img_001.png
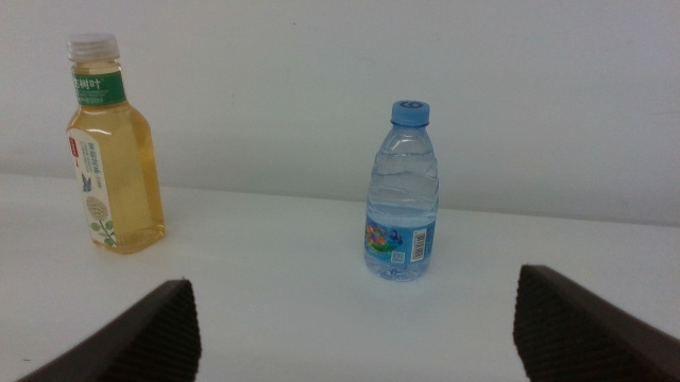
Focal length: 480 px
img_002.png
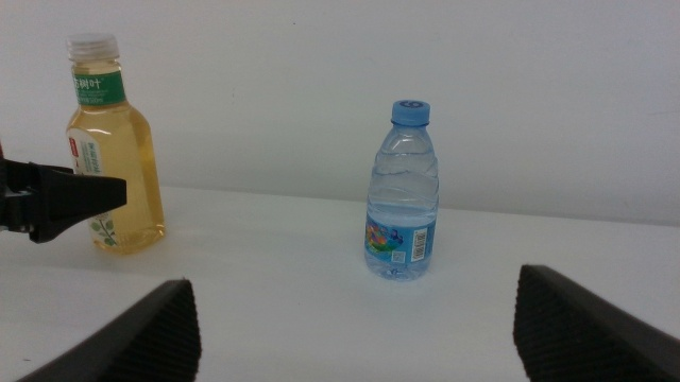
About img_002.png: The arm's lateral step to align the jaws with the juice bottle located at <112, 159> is 215 mm left.
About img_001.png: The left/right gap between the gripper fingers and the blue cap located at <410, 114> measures 57 mm right.
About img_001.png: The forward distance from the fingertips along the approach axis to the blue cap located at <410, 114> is 324 mm.
